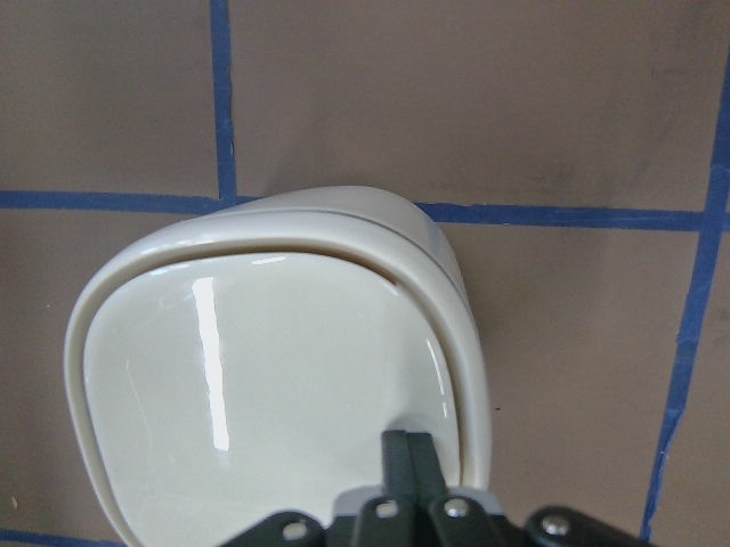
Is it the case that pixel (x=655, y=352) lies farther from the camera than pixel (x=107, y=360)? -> yes
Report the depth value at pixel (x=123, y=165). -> Roughly 11.1 in.
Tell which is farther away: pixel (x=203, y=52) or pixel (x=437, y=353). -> The more distant is pixel (x=203, y=52).
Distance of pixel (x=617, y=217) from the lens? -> Around 10.1 in.
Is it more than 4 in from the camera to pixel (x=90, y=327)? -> yes
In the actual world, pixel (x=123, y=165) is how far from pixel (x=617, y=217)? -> The distance is about 10.0 in.
